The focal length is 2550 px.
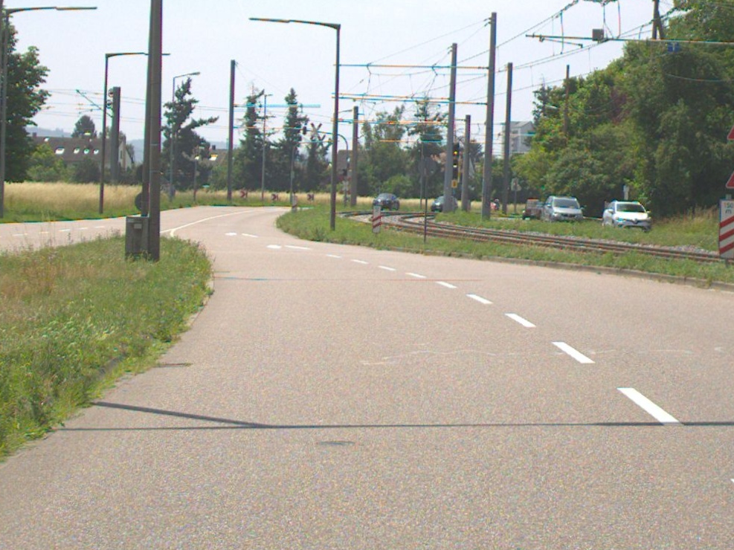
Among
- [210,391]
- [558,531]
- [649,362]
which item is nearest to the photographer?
[558,531]

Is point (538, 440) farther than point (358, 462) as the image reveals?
Yes

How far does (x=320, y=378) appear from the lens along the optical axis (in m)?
19.7

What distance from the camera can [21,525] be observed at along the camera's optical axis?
36.5 ft

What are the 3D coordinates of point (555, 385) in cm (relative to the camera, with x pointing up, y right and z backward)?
(-81, 140, -1883)

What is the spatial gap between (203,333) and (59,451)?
38.4 feet

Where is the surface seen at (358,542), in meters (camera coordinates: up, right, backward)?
(-1.11, -0.04, -10.69)

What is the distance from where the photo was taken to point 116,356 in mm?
20558

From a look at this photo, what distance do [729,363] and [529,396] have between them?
3.68 metres

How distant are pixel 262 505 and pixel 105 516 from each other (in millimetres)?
764

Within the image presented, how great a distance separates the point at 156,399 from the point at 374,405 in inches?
66.6

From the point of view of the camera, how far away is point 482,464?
13.6 meters

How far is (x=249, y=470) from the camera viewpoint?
13401 millimetres

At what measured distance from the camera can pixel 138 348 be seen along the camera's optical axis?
22095mm

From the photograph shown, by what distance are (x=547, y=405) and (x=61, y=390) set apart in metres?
3.36

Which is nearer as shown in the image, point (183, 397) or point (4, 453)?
point (4, 453)

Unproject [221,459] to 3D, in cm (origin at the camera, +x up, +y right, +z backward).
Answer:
(-100, -79, -1395)

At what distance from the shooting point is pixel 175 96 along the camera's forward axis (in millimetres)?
47573

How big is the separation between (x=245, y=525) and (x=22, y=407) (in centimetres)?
437

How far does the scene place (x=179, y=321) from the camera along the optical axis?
1031 inches

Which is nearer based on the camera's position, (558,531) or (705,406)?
(558,531)

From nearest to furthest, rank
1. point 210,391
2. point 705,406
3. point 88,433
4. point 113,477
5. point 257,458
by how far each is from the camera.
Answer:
point 113,477 < point 257,458 < point 88,433 < point 705,406 < point 210,391

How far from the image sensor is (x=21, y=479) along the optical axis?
13.0m
